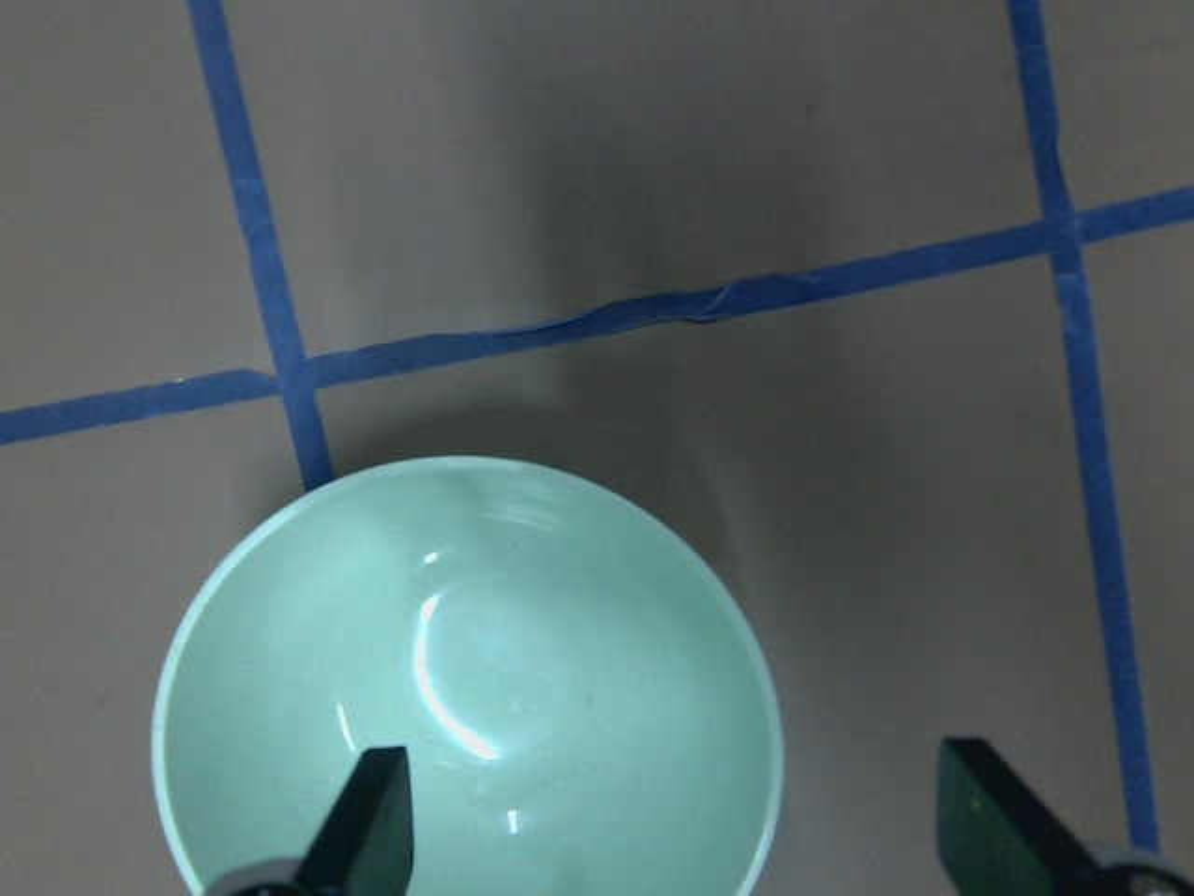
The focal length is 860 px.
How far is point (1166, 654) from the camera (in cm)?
28.0
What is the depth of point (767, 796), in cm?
20.8
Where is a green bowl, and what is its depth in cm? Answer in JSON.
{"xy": [482, 615], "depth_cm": 26.1}
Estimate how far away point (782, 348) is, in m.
0.265
